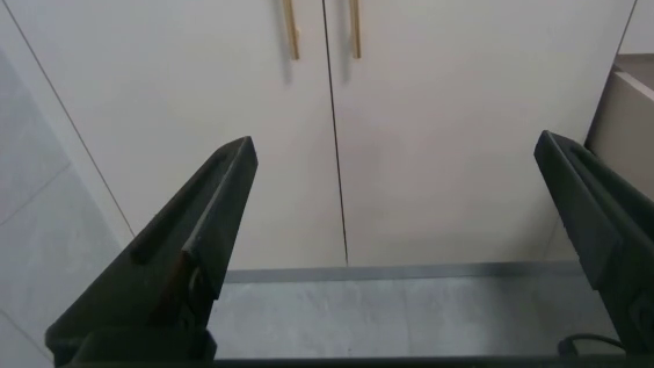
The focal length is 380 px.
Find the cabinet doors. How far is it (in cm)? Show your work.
Position in the image: (463, 102)
Endpoints: (335, 107), (595, 107)
Size in the image = 595 - 335 = 260 px
True size ≈ 39.9 cm
Distance from the camera = focal length · true size / size in the image = 380 · 39.9 / 260 = 58.3 cm
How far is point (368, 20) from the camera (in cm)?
49.8
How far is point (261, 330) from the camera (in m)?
0.833
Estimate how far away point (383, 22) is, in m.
0.499
